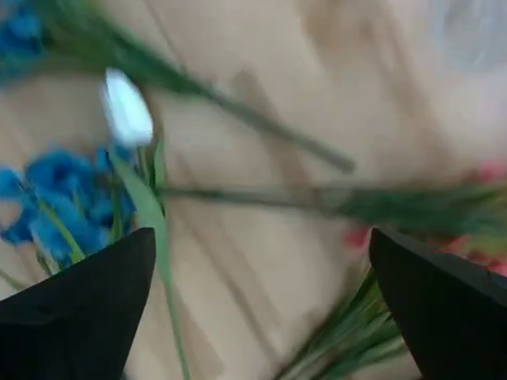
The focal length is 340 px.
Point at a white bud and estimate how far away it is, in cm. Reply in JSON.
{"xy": [128, 106], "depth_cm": 22.3}
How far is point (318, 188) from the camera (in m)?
0.26
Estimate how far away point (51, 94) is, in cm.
25.0
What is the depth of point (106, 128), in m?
0.25
